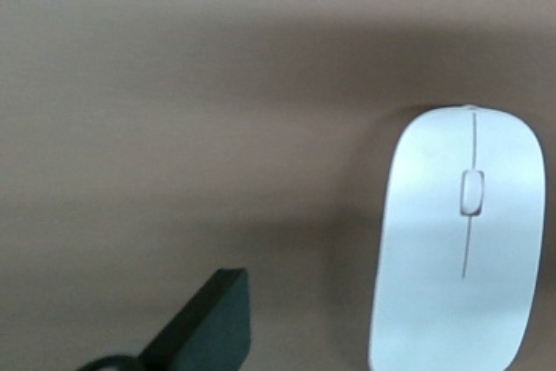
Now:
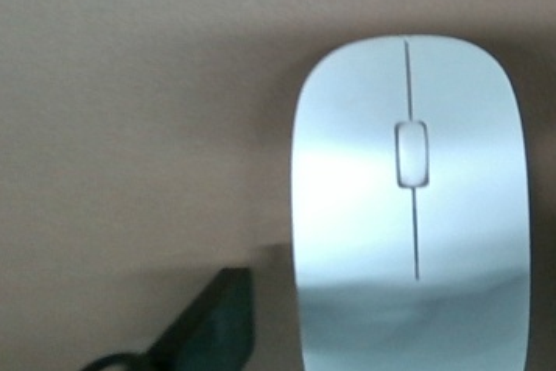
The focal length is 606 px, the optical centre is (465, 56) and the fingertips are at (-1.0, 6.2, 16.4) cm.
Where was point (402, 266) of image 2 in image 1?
[454, 268]
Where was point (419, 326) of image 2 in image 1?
[459, 311]
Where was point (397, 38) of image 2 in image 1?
[469, 109]
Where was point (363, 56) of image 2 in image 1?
[445, 120]
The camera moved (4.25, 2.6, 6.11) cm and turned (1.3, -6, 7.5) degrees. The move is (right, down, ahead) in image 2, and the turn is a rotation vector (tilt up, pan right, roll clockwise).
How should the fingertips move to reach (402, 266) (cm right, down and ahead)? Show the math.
Match in image 1: (454, 268)
Lens distortion: small
Corrected for the turn = (454, 268) rotated by (-1.3, 6, -7.5) degrees = (547, 280)
Shift in x = 547 − 402 = 145 px
Pixels from centre = 547 − 465 = 82 px
Depth = (focal length × move right − pixels from centre × move ahead) ÷ shift = (606 × 4.25 − 82 × 6.11) ÷ 145 = (2575.5 − 501.02) ÷ 145 = 2074.48 ÷ 145 = 14.3 cm
Right of the camera = (x − centre x) × depth ÷ focal length = (402 − 465) × 14.3 ÷ 606 = -1.5 cm
Down from the camera = (y − centre y) × depth ÷ focal length = (266 − 56) × 14.3 ÷ 606 = 5.0 cm
Offset = (right, down, depth) − fingertips = (-1.5, 5.0, 14.3) − (-1.0, 6.2, 16.4) = (-0.5, -1.2, -2.1) cm
Between the fingers? maybe
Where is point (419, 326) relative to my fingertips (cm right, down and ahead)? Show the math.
Match in image 1: (459, 311)
Lens distortion: small
Corrected for the turn = (459, 311) rotated by (-1.3, 6, -7.5) degrees = (558, 324)
Shift in x = 558 − 419 = 139 px
Pixels from centre = 558 − 465 = 93 px
Depth = (focal length × move right − pixels from centre × move ahead) ÷ shift = (606 × 4.25 − 93 × 6.11) ÷ 139 = (2575.5 − 568.23) ÷ 139 = 2007.27 ÷ 139 = 14.4 cm
Right of the camera = (x − centre x) × depth ÷ focal length = (419 − 465) × 14.4 ÷ 606 = -1.1 cm
Down from the camera = (y − centre y) × depth ÷ focal length = (326 − 56) × 14.4 ÷ 606 = 6.4 cm
Offset = (right, down, depth) − fingertips = (-1.1, 6.4, 14.4) − (-1.0, 6.2, 16.4) = (-0.1, 0.2, -2.0) cm
Between the fingers? yes
